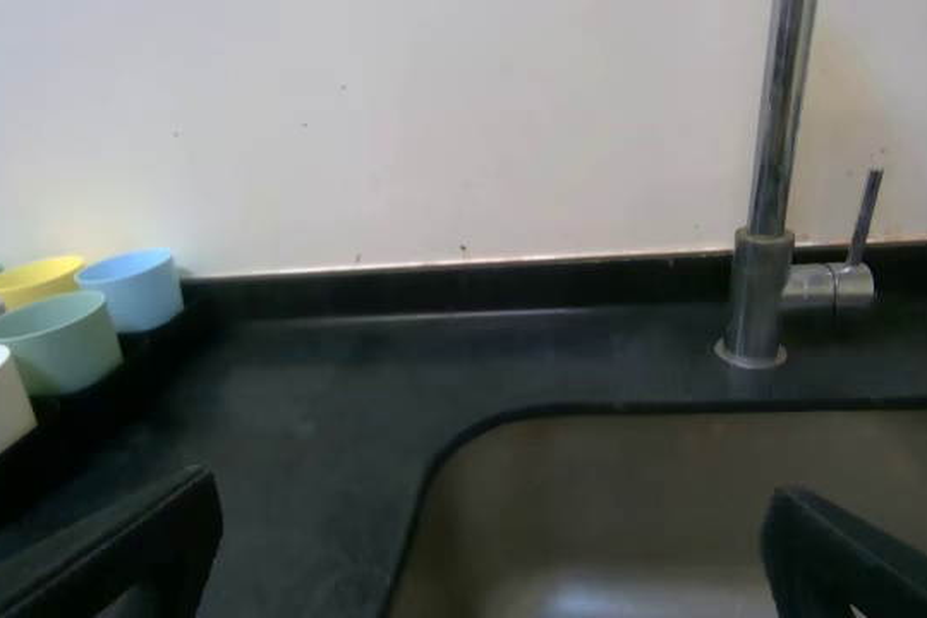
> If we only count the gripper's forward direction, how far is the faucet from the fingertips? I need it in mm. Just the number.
264
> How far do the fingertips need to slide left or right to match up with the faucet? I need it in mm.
right by 176
